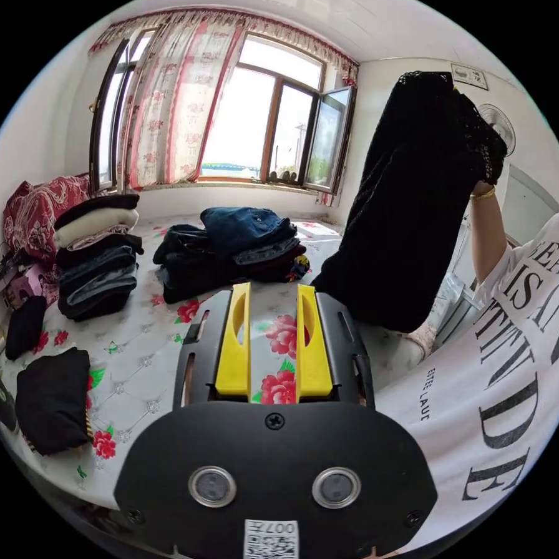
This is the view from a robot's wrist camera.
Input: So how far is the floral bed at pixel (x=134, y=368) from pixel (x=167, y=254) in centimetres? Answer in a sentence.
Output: They're about 46.1 centimetres apart.
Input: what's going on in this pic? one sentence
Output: A person in a white printed T-shirt holds up a black garment beside a flower-patterned bed with stacks of folded clothes on it, seen past a black and yellow gripper, with an open window behind.
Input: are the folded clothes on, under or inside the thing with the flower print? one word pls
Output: on
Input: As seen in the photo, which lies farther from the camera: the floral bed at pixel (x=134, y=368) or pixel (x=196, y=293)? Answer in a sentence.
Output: I think pixel (x=196, y=293).
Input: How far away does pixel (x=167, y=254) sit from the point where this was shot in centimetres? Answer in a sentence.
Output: It's 64.8 centimetres away.
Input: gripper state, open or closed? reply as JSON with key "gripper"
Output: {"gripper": "open"}
